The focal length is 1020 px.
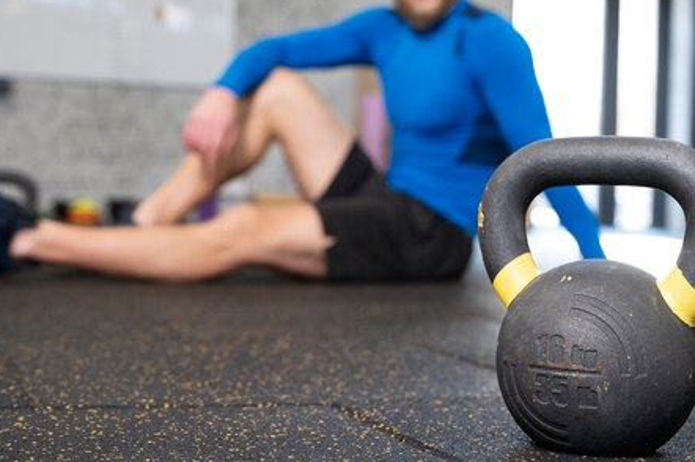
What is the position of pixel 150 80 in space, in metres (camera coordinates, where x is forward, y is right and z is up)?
(5.60, -1.08, 0.82)

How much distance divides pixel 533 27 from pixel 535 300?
19.1 ft

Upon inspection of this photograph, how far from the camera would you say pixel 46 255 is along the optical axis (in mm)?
2098

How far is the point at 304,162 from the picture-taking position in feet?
7.35

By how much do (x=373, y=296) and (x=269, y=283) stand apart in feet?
1.11

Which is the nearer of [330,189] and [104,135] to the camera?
[330,189]

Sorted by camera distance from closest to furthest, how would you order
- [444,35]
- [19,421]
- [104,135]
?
[19,421]
[444,35]
[104,135]

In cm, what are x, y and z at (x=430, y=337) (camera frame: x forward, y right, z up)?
(149, 12, -15)

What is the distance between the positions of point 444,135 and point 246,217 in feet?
1.43

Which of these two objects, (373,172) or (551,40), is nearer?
(373,172)

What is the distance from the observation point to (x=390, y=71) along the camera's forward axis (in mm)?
2036

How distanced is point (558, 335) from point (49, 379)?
0.60m

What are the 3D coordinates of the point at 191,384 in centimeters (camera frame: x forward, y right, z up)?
(110, -17, -16)

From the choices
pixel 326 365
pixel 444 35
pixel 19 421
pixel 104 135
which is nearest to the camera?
pixel 19 421

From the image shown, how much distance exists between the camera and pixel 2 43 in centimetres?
534

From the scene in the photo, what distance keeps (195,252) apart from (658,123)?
5.27 m

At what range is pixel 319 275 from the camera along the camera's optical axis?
221cm

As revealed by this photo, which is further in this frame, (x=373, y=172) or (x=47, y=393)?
(x=373, y=172)

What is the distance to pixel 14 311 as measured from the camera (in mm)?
1701

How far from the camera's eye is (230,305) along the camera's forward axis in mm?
1850

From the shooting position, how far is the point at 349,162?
224 centimetres

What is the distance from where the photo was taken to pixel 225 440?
2.74 feet

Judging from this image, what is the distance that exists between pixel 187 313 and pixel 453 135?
638mm
